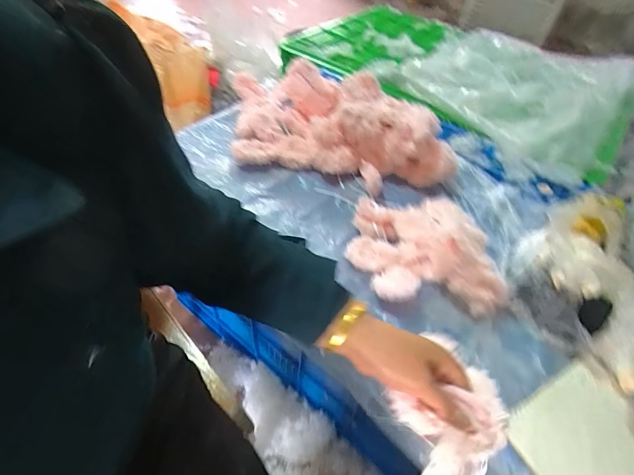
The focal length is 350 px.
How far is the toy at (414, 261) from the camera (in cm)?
56.9
